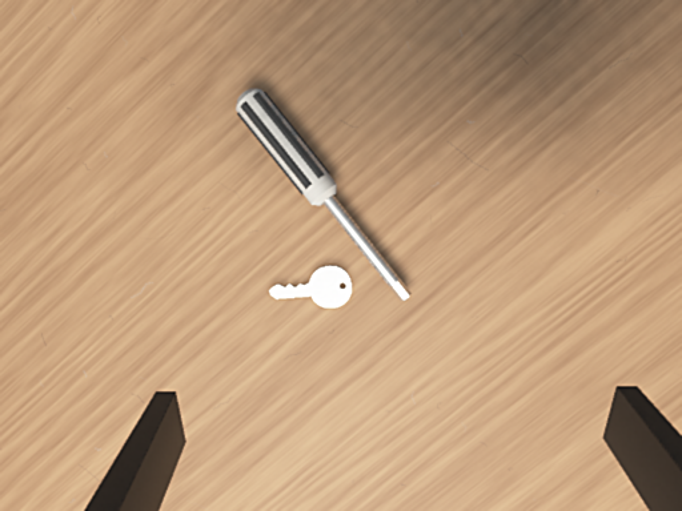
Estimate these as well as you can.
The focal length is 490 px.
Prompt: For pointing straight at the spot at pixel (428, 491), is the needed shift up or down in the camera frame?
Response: down

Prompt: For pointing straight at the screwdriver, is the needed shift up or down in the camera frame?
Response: up

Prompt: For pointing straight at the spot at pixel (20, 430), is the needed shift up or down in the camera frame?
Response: down

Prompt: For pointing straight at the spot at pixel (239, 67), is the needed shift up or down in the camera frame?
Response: up

